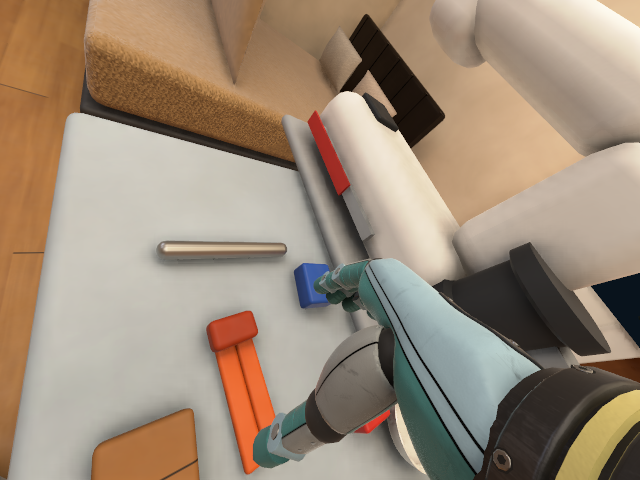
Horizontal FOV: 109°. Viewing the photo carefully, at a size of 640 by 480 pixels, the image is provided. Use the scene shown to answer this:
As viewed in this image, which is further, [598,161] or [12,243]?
[12,243]

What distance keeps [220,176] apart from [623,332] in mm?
1719

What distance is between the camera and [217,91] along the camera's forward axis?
38.11 inches

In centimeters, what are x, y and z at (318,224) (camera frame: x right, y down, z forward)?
(-0.3, -2.8, 42.4)

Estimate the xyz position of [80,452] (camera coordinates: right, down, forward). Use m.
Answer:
(-0.165, 0.147, 0.159)

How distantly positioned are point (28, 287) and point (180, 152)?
2.695 feet

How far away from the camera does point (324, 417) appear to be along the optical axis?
9.7cm

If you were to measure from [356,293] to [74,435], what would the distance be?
0.230 meters

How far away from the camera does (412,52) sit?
1.931m

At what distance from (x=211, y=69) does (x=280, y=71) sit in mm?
581

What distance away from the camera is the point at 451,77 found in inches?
66.85

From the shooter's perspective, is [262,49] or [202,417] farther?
[262,49]

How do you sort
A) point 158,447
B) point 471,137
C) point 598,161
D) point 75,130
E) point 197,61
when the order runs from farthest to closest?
1. point 471,137
2. point 197,61
3. point 75,130
4. point 598,161
5. point 158,447

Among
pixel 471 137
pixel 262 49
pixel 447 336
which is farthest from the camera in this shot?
pixel 471 137

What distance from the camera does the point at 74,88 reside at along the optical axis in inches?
43.11

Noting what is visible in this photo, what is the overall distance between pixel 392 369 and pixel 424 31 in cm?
260.7

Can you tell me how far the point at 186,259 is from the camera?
0.264m

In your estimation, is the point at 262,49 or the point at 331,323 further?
the point at 262,49

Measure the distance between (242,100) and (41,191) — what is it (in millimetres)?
823

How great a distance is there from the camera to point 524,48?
28.8 centimetres

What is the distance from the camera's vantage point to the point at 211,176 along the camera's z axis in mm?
344

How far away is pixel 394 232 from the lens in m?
0.357

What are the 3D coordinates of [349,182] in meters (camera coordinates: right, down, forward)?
(0.053, -0.103, 0.414)
